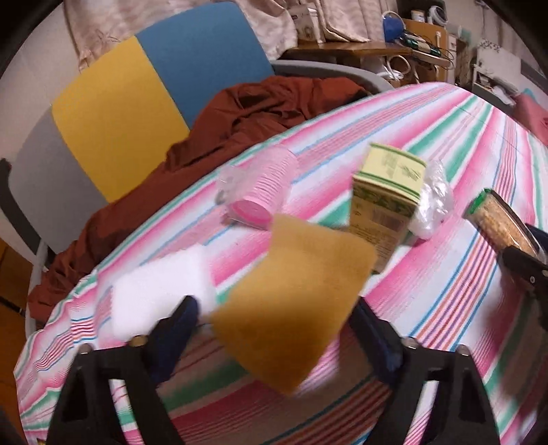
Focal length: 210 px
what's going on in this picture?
a gripper is reaching over a bed with a striped cover, where a tan block-like object, a few small items and a patterned pillow are lying around.

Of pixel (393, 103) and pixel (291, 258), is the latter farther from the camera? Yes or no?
no

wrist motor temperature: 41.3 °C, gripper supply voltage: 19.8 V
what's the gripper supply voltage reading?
the gripper supply voltage is 19.8 V.

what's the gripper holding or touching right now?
looks like a tan, block-like object between its jaws

